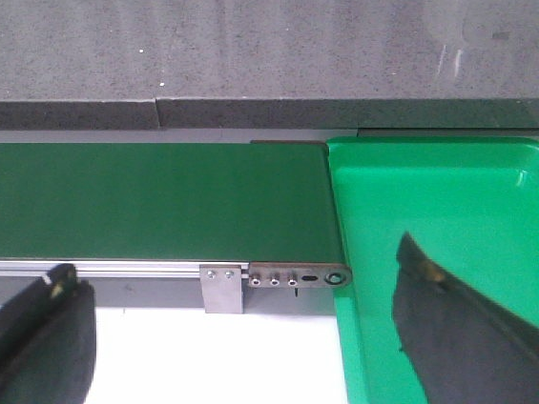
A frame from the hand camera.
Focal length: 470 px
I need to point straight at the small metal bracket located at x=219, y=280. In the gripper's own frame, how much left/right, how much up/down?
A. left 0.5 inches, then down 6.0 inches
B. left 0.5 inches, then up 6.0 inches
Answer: A
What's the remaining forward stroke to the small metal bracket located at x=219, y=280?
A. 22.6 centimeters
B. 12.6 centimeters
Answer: A
